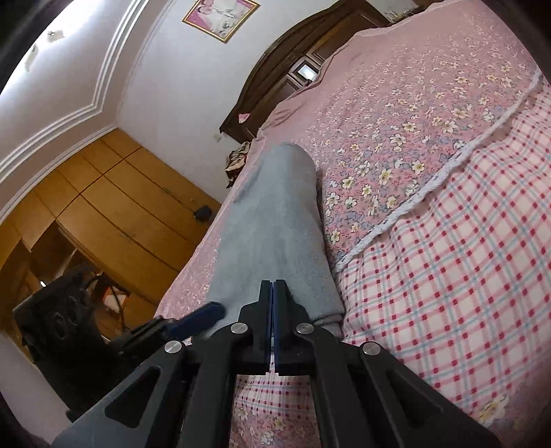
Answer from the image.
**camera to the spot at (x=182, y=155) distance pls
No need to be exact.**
213 centimeters

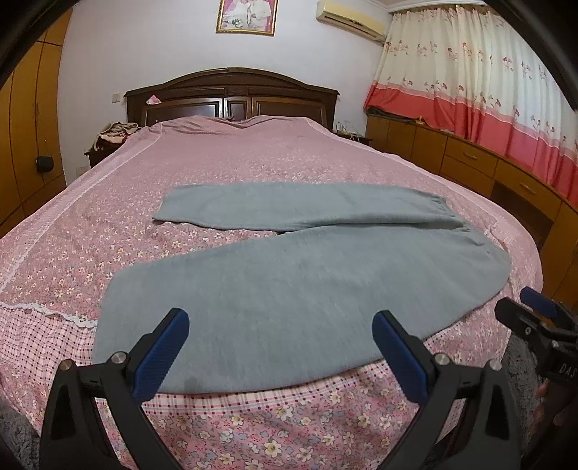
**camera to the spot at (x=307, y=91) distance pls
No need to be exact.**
169 centimeters

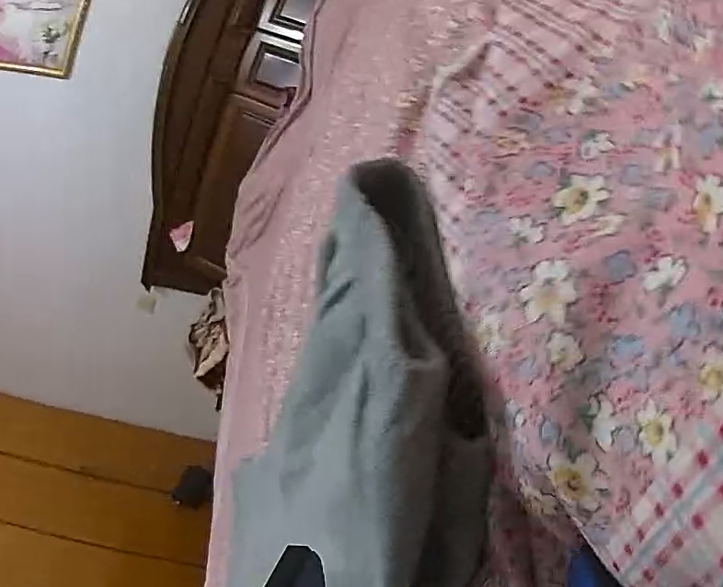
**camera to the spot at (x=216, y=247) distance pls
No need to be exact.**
218 centimeters

